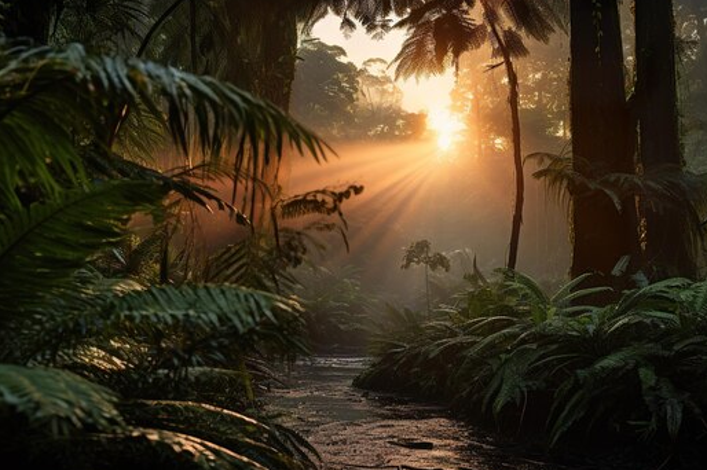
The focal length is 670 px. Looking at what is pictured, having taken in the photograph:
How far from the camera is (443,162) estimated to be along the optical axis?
47.9 m

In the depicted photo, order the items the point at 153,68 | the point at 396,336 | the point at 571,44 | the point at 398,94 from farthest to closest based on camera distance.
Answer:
the point at 398,94, the point at 396,336, the point at 571,44, the point at 153,68

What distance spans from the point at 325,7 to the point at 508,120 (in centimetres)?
2218

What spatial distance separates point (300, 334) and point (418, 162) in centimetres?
4404

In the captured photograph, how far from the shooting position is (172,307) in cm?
190

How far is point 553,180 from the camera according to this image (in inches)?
271

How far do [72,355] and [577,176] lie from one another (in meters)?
5.51

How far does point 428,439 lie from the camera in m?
5.17

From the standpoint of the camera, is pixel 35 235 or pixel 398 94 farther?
pixel 398 94

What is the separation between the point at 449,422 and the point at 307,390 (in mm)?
3041

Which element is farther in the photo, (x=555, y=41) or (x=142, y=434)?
(x=555, y=41)

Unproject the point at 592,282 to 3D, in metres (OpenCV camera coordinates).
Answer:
(2.59, 0.51, 7.24)

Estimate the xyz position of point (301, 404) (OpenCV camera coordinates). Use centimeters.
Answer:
(-55, 183, 720)

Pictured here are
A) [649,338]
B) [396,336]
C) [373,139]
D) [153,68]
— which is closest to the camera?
[153,68]

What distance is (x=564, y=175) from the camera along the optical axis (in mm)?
6828

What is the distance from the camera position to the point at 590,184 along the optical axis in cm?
668

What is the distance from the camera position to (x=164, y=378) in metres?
2.60

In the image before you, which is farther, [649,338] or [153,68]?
[649,338]

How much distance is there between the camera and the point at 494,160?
3663 cm

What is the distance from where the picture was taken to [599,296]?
22.7 ft

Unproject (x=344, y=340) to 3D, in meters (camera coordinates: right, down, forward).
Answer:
(-0.25, 2.95, 18.80)

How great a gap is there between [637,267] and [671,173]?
104 centimetres

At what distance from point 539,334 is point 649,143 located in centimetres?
347
